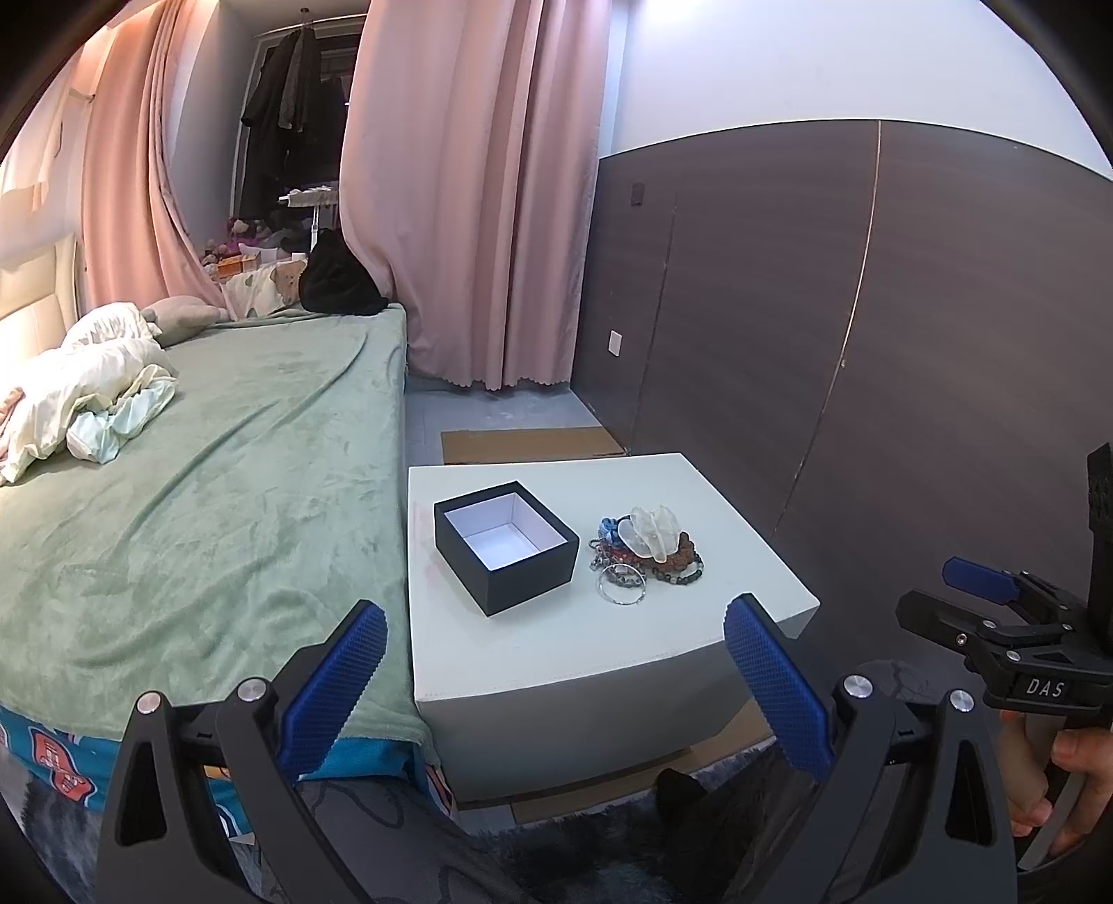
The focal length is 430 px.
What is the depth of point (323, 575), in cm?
39.4
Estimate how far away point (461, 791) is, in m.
0.449
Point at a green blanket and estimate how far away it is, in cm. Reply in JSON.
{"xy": [226, 572], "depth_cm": 35.9}
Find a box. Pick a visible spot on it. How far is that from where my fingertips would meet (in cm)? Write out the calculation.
Where the fingertips would meet: pixel (555, 589), depth ≈ 13.1 cm
Box: pixel (504, 544), depth ≈ 47.8 cm
Forward = object depth - fingertip depth = 47.8 - 13.1 = 34.7 cm
Right of the fingertips ≈ -5.9 cm
Down from the fingertips ≈ 4.1 cm
Total distance = sqrt(forward^2 + right^2 + down^2) = sqrt(34.7^2 + (-5.9)^2 + 4.1^2) = 35.4 cm
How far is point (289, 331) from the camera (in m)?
1.225
